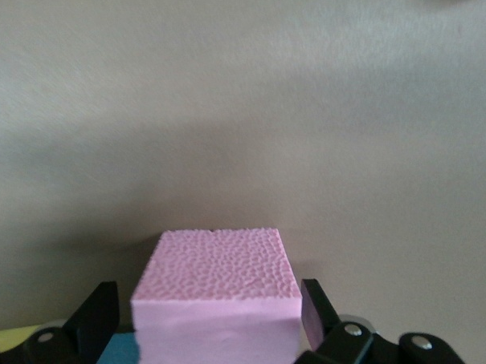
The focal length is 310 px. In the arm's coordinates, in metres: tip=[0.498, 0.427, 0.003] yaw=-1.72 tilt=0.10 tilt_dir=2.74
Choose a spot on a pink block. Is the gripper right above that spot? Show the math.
Pink block: at (217, 276)
Where the gripper would land: (211, 276)
Offset right in the picture ≈ 0.006 m
Offset up in the picture ≈ 0.027 m
Picture right, in the arm's axes = (cos(yaw), sin(yaw)) = (cos(-1.72), sin(-1.72)) = (-0.149, -0.989)
Picture up, in the arm's axes = (-sin(yaw), cos(yaw)) = (0.989, -0.149)
Move = offset right × picture right + offset up × picture up = 0.006 × (-0.149, -0.989) + 0.027 × (0.989, -0.149) = (0.026, -0.010) m
Target = tip + move = (0.498, 0.427) + (0.026, -0.010) = (0.524, 0.417) m
Distance to move = √(0.026² + (-0.010)²) = 0.028 m
Lined up (within 0.02 m)? 0.028 ≥ 0.02, so no
